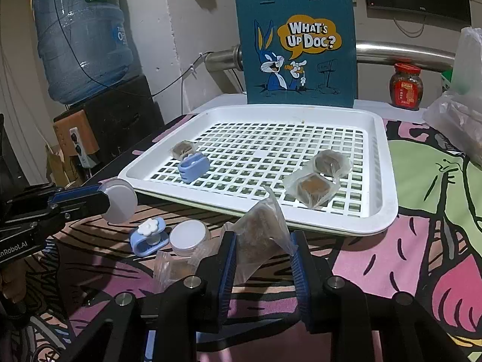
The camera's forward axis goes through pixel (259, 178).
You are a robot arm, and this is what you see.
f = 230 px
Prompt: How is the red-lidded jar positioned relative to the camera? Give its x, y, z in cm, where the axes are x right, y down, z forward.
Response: [31.5, -20.9, 40.4]

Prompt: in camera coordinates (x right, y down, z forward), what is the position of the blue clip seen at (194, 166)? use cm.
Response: [-7.9, -1.4, 26.2]

